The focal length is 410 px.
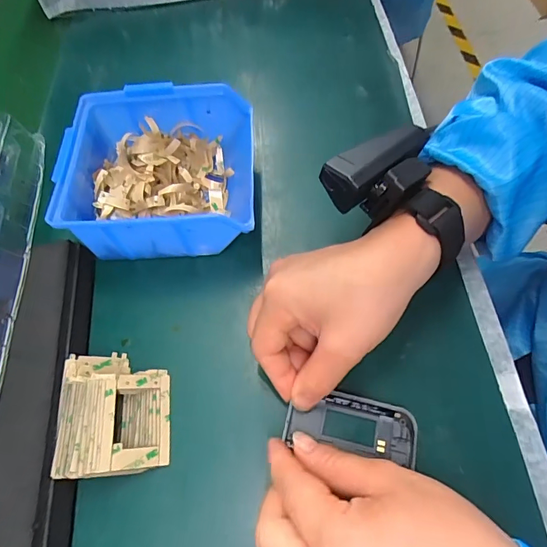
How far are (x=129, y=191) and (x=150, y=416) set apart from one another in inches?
6.23

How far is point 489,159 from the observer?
245 millimetres

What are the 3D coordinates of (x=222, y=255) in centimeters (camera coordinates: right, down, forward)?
(-3.9, -1.5, 31.3)

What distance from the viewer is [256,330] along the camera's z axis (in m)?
0.239

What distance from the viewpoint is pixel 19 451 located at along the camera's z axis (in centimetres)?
23.4

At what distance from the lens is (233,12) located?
18.12 inches

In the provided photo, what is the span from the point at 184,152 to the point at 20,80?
24.7cm

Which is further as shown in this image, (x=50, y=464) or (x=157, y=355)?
(x=157, y=355)

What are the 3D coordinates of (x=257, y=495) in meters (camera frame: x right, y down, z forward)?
(-0.009, 0.127, 0.251)

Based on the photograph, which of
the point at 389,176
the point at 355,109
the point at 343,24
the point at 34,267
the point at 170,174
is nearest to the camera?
the point at 389,176

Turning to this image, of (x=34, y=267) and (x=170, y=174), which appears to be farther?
(x=170, y=174)

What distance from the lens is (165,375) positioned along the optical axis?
27.7cm

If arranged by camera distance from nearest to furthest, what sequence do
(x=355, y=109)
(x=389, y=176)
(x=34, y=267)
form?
(x=389, y=176)
(x=34, y=267)
(x=355, y=109)

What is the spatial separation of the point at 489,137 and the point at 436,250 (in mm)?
82

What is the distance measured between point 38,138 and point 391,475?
13.67 inches

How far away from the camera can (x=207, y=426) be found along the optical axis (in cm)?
26.6

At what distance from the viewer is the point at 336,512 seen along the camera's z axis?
0.624 feet

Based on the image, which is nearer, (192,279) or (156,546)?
(156,546)

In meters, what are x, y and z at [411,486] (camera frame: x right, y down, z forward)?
(0.063, 0.097, 0.198)

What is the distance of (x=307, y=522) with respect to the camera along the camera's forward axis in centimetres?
19.6

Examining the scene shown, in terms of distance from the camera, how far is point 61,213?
0.857 feet

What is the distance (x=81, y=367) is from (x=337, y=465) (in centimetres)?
16.4

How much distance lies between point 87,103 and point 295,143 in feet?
0.568
